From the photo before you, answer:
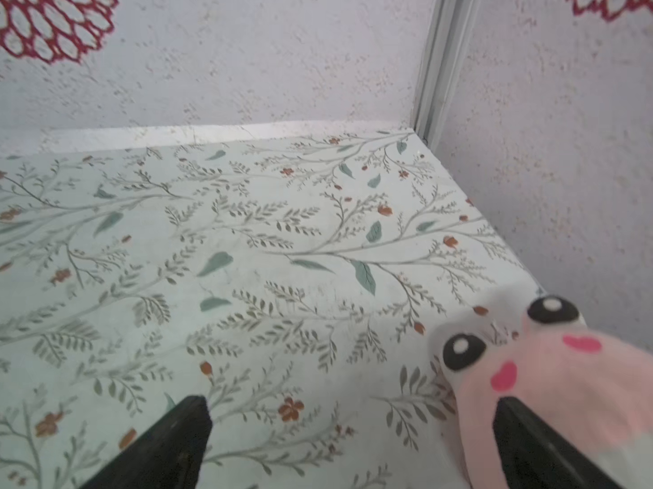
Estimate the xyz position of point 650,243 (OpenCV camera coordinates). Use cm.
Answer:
(26.3, -0.1, 22.1)

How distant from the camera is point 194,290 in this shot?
25.6 centimetres

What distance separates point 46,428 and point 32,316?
0.287ft

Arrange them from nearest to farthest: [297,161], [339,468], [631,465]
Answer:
[631,465] < [339,468] < [297,161]

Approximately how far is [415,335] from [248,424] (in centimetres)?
12.9

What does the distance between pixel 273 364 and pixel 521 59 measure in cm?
38.8

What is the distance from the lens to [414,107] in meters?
0.484

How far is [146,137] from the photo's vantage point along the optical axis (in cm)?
42.6

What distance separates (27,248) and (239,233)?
176 millimetres

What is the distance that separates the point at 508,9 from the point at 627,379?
1.245 ft

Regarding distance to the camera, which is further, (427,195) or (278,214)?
(427,195)

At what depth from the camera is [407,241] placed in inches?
11.60

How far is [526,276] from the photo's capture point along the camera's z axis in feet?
0.876

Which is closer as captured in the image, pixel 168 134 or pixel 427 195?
pixel 427 195

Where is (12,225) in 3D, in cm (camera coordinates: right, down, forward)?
(-28.7, -1.7, 30.2)

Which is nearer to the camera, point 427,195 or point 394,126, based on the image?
point 427,195

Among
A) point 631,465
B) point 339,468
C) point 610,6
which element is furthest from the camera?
point 610,6

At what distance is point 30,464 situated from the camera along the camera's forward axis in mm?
179

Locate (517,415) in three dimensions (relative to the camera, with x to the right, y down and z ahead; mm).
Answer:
(55, 45, 81)

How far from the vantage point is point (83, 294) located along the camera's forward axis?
0.253 metres

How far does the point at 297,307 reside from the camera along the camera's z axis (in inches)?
9.66

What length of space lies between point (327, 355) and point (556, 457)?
164mm

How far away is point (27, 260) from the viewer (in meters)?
0.275
